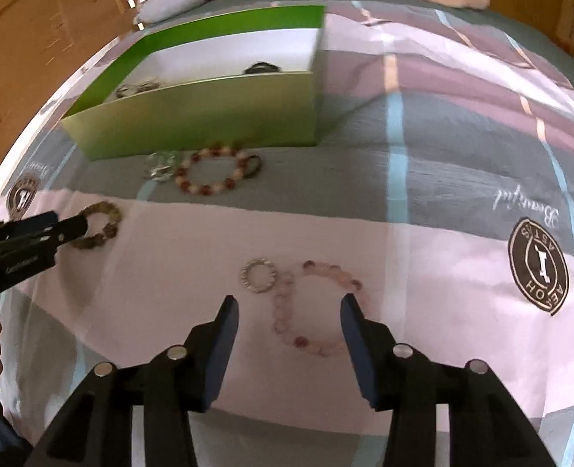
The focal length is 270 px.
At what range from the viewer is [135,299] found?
6.49 inches

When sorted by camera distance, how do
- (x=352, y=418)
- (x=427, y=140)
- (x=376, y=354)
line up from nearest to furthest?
(x=376, y=354) → (x=352, y=418) → (x=427, y=140)

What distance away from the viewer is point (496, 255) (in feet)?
0.478

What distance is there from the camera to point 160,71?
0.329 meters

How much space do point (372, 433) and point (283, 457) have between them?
5.1 centimetres

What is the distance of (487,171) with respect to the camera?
178 mm

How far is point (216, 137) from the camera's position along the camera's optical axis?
0.209m

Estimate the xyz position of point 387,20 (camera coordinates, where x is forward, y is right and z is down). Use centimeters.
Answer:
(33.8, 17.8, -38.2)

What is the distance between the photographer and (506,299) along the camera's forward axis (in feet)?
0.427

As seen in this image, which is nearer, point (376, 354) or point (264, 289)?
point (376, 354)

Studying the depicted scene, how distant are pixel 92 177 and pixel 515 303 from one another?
1.339 feet

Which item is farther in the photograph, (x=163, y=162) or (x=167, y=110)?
(x=163, y=162)

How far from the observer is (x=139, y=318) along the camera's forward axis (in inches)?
6.21

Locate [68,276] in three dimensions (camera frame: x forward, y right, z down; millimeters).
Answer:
(181, -200, 39)

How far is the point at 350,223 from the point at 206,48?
0.331 meters

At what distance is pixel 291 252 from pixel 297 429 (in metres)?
0.108

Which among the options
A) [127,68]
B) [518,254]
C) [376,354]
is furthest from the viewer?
[127,68]

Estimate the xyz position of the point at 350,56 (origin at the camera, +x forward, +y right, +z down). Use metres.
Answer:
(0.286, 0.083, -0.231)

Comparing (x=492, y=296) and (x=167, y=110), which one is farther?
(x=167, y=110)

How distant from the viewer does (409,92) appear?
227 mm

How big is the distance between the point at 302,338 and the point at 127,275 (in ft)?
0.450

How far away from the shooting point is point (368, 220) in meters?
0.172

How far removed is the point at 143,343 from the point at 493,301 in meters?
0.233
